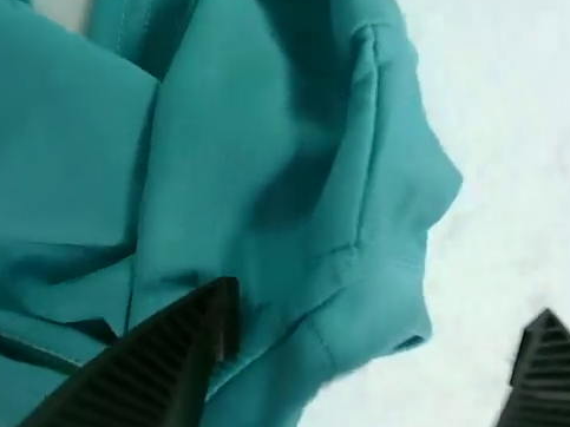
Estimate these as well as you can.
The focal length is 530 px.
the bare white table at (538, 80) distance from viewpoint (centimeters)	16.1
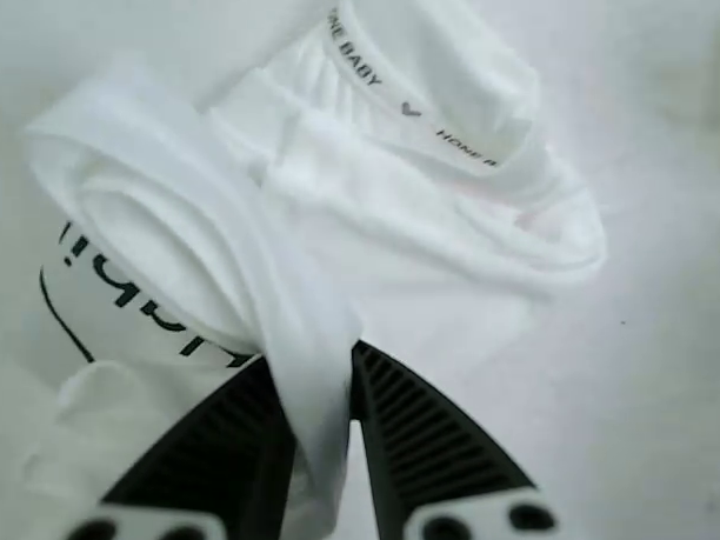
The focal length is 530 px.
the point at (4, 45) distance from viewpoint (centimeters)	16.7
